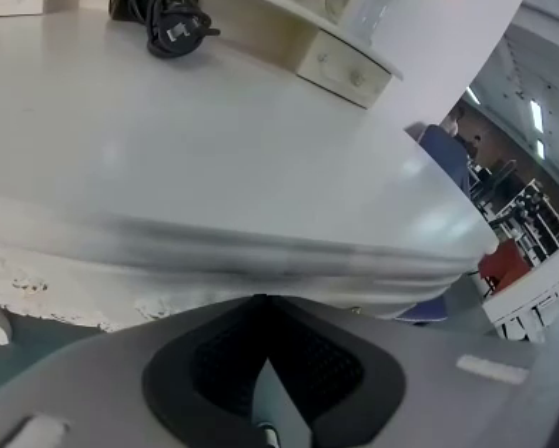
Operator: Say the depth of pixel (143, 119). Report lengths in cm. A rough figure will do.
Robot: Around 9 cm.
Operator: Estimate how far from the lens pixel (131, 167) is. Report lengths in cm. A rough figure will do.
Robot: Depth: 8 cm.
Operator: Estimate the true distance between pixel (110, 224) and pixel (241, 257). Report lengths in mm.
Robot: My estimate is 54 mm.
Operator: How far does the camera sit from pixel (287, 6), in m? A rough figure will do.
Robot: Somewhere near 0.19 m.
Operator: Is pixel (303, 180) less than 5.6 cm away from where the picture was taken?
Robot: No
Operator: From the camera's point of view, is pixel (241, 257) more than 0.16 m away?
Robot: No
